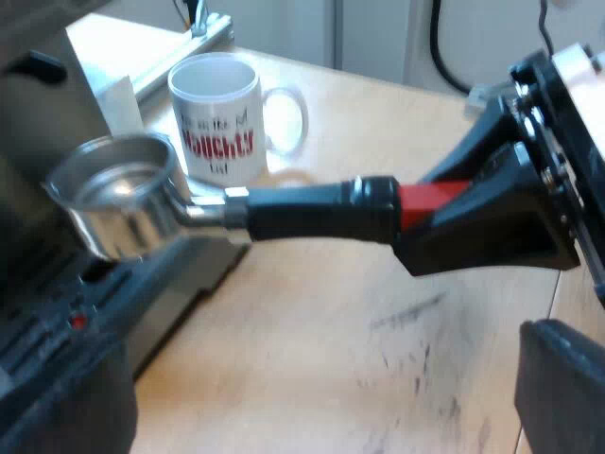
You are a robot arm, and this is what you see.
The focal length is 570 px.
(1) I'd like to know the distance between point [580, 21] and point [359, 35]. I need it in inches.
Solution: roughly 20in
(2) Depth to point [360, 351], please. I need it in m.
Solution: roughly 0.42m
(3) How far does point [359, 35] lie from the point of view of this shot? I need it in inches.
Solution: roughly 57in
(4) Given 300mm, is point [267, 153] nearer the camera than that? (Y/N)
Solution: N
